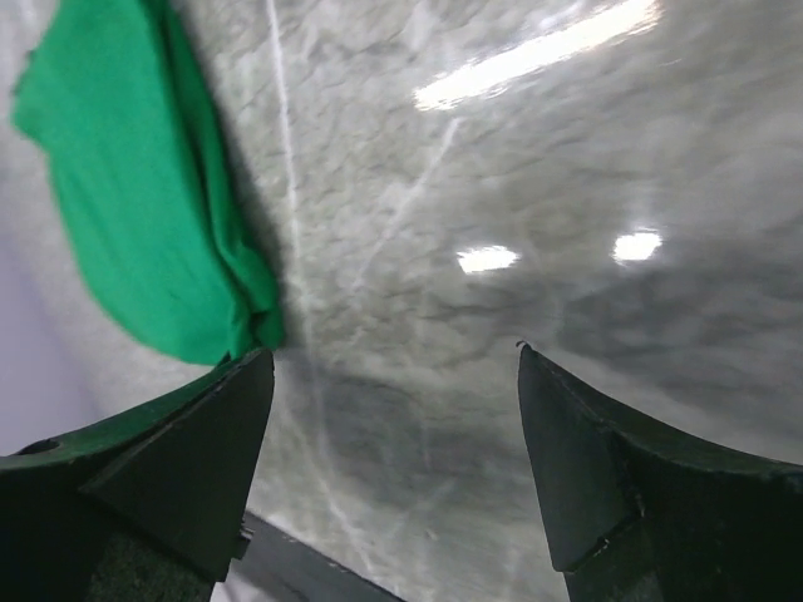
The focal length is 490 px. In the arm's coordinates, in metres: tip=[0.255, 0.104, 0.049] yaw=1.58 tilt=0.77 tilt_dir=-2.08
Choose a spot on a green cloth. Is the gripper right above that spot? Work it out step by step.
Green cloth: at (116, 103)
Going straight down, the gripper lands at: (470, 308)
Error right in the image ≈ -0.194 m
Error up in the image ≈ 0.055 m
Image right, in the arm's axes = (cos(yaw), sin(yaw)) = (cos(1.58), sin(1.58)) = (-0.009, 1.000)
Image up, in the arm's axes = (-sin(yaw), cos(yaw)) = (-1.000, -0.009)
Move = error right · image right + error up · image up = -0.194 · (-0.009, 1.000) + 0.055 · (-1.000, -0.009) = (-0.053, -0.194) m
New position = tip + move = (0.255, 0.104) + (-0.053, -0.194) = (0.202, -0.090) m
Length of the move = √((-0.053)² + (-0.194)²) = 0.201 m
Lined up (within 0.02 m)? 0.201 ≥ 0.02, so no
